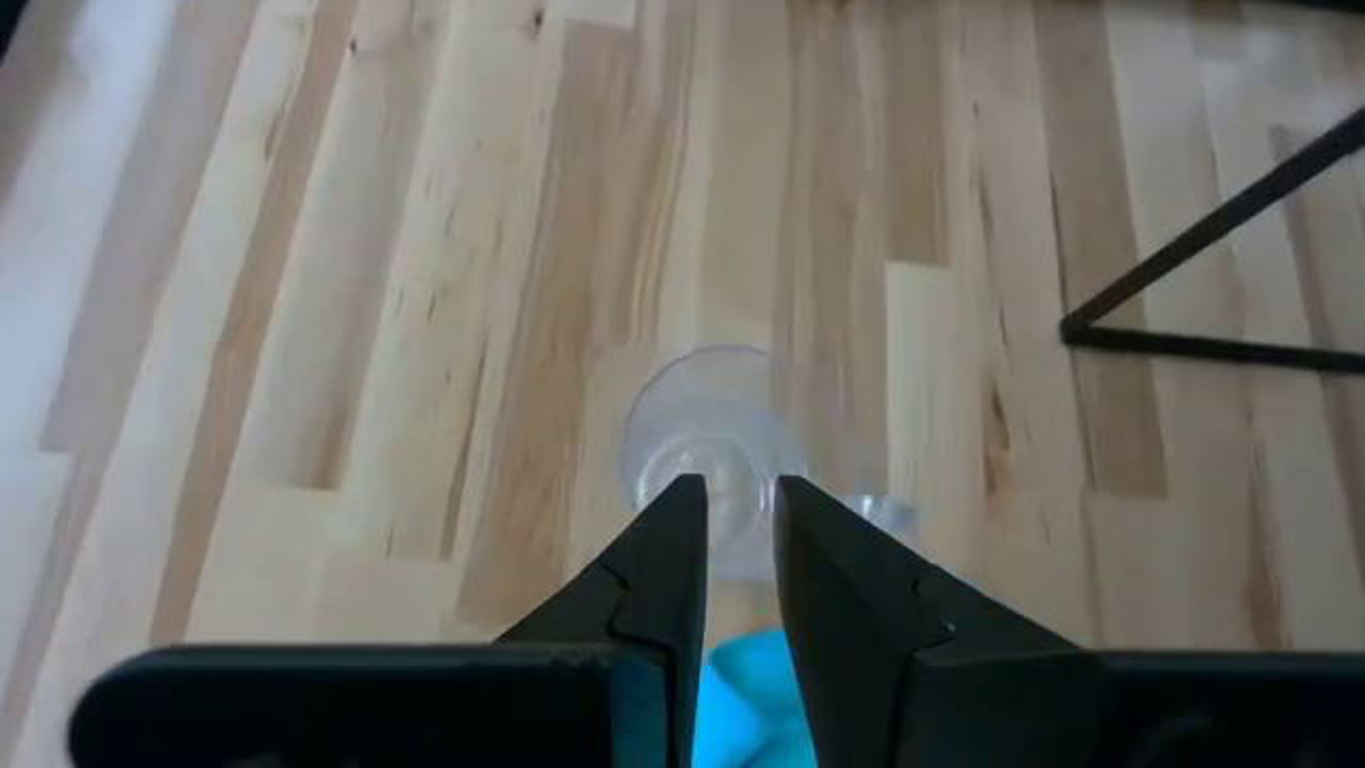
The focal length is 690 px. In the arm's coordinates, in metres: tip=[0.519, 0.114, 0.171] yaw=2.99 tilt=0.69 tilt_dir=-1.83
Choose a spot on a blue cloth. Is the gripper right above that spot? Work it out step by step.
Blue cloth: at (751, 715)
Where the gripper would land: (677, 585)
Error right in the image ≈ 0.025 m
Error up in the image ≈ -0.046 m
Image right, in the arm's axes = (cos(yaw), sin(yaw)) = (cos(2.99), sin(2.99)) = (-0.989, 0.151)
Image up, in the arm's axes = (-sin(yaw), cos(yaw)) = (-0.151, -0.989)
Move = error right * image right + error up * image up = 0.025 * (-0.989, 0.151) + (-0.046) * (-0.151, -0.989) = (-0.018, 0.049) m
Goal = tip + move = (0.519, 0.114) + (-0.018, 0.049) = (0.501, 0.163) m
Length of the move = sqrt((-0.018)^2 + 0.049^2) = 0.052 m
Lined up (within 0.02 m)? 0.052 >= 0.02, so no
